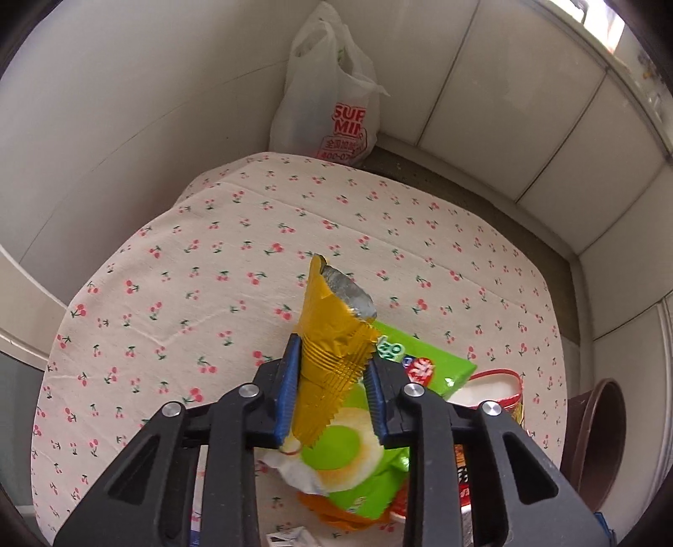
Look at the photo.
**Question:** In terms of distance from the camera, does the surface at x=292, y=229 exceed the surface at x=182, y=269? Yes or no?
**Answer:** Yes.

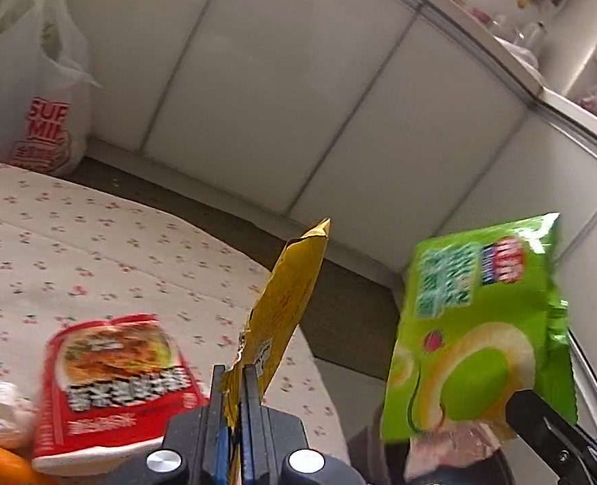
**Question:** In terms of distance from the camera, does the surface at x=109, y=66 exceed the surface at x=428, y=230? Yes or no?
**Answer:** No.

